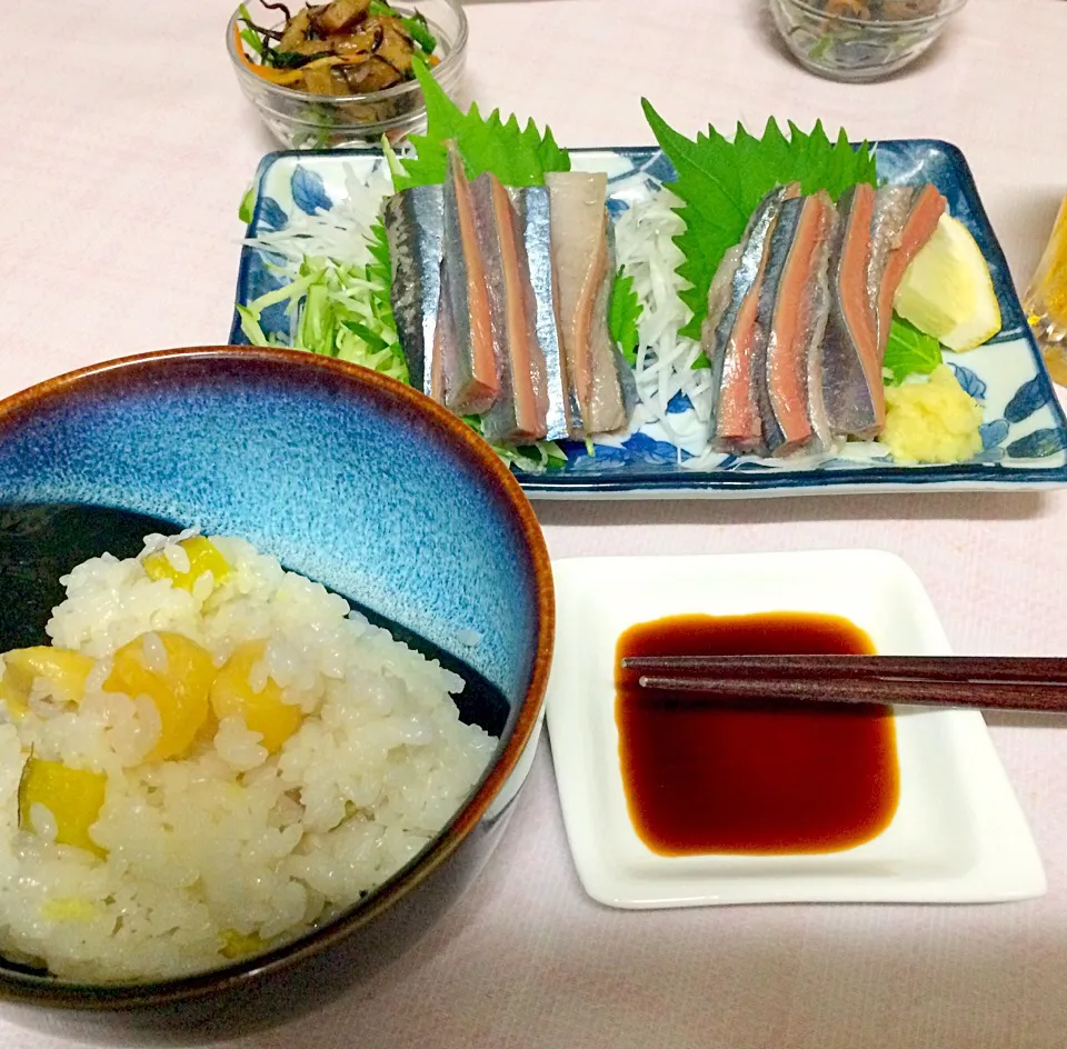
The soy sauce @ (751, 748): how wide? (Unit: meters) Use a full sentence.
To grasp the soy sauce @ (751, 748), the gripper must open about 0.064 m.

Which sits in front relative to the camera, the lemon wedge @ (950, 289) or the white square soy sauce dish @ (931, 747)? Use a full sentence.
Of the lemon wedge @ (950, 289) and the white square soy sauce dish @ (931, 747), the lower depth value goes to the white square soy sauce dish.

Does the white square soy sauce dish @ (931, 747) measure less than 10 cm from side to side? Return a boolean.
true

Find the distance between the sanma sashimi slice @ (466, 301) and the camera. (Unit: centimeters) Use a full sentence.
The camera is separated from the sanma sashimi slice @ (466, 301) by 38.9 cm.

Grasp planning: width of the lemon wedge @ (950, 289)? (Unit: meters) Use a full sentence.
The width of the lemon wedge @ (950, 289) is 0.028 m.

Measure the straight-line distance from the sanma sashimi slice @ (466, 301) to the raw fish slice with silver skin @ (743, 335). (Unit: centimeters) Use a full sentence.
As the crow flies, the sanma sashimi slice @ (466, 301) to the raw fish slice with silver skin @ (743, 335) is 7.5 cm.

